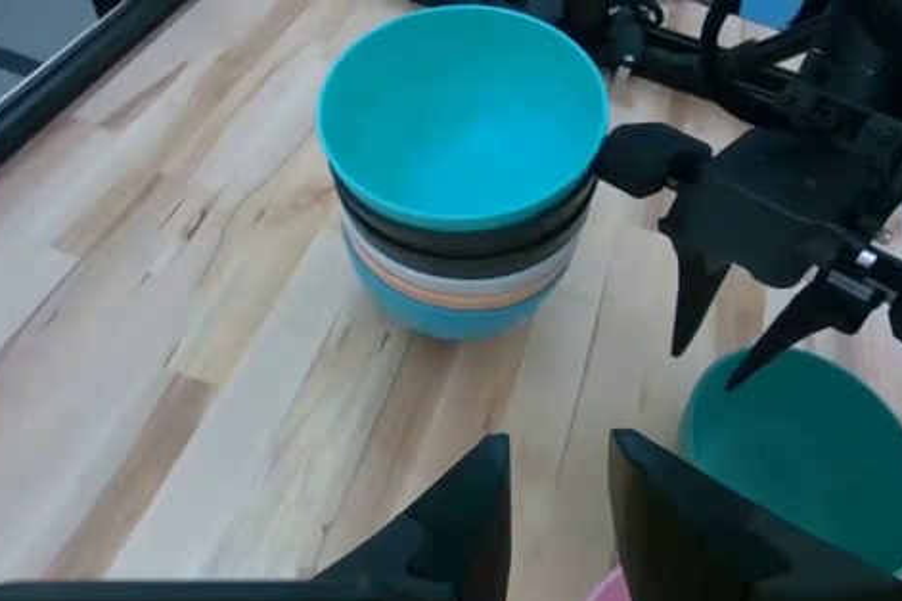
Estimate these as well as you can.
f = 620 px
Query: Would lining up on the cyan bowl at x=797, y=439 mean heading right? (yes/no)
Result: yes
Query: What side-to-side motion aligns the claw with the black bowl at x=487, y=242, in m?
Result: 0.017 meters to the left
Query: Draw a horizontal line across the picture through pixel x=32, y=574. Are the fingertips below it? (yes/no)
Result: no
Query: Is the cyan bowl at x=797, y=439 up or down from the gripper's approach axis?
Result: down
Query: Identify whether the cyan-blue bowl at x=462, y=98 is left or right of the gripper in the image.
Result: left
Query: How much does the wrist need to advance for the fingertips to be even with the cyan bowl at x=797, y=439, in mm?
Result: 272 millimeters
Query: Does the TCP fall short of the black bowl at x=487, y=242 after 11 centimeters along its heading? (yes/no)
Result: yes
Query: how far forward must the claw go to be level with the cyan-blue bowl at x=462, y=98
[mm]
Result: 291 millimeters
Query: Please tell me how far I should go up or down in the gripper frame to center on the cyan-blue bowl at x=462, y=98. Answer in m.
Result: 0.071 meters up
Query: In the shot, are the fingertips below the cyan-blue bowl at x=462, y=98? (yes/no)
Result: yes
